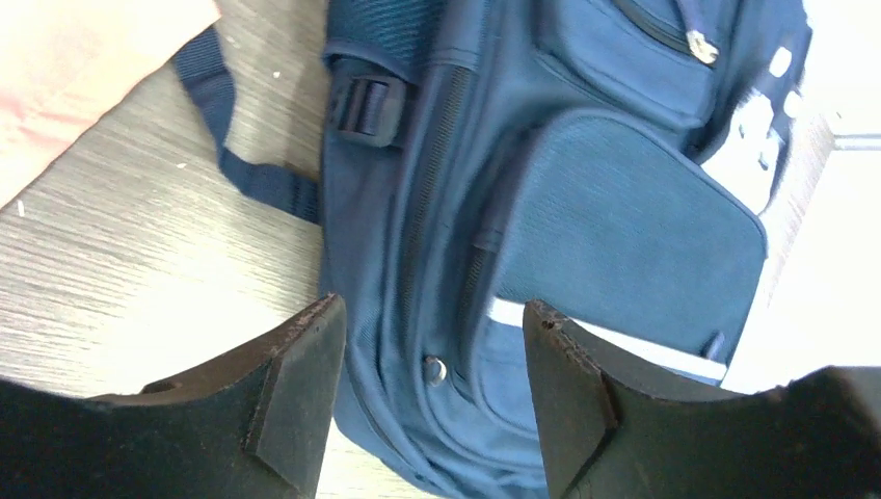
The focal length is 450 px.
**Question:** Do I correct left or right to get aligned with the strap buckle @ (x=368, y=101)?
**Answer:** left

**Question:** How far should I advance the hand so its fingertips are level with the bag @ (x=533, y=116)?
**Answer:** 0.089 meters

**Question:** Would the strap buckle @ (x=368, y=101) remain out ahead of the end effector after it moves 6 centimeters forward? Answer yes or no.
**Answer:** yes

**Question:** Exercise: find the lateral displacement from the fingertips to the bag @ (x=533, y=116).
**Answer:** 0.043 meters right

